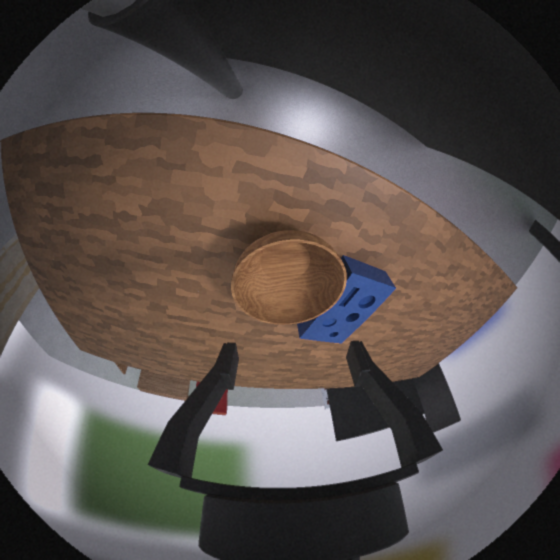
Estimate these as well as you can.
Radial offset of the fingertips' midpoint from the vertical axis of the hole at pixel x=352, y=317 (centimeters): 16.1
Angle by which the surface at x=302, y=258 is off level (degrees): 0
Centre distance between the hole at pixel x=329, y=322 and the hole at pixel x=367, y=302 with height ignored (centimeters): 6.3
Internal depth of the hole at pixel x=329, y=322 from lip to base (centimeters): 0.4
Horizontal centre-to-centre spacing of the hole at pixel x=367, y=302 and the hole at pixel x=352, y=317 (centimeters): 3.6
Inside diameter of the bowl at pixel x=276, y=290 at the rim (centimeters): 12.0
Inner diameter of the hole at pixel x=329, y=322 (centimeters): 2.2
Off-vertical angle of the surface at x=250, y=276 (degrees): 46
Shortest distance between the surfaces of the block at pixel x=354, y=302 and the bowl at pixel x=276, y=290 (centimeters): 0.6
